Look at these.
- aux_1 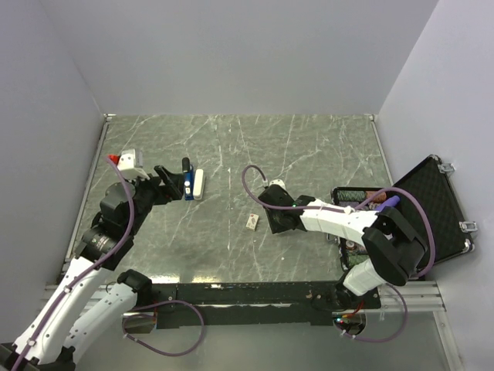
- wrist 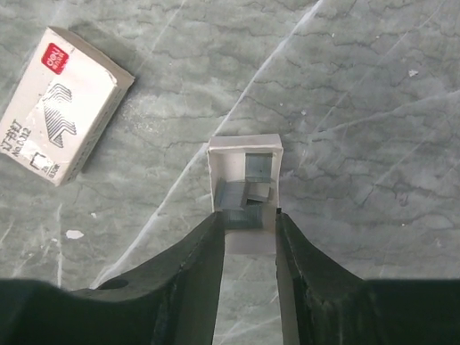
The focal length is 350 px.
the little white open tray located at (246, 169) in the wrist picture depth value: 157 mm
